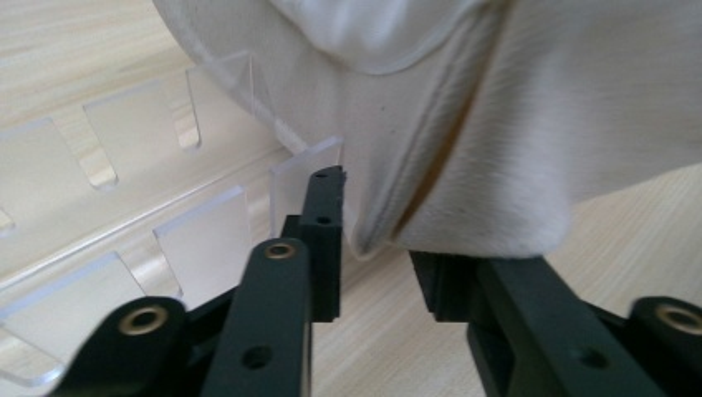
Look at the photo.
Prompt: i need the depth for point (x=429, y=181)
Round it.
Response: 8 centimeters.

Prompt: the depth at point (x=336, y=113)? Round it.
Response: 13 centimeters.

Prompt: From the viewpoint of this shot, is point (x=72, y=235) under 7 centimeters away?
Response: No.

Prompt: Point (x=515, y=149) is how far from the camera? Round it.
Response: 6 centimeters.

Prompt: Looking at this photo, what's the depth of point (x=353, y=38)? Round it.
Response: 10 centimeters.

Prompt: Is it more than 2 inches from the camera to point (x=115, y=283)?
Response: Yes.

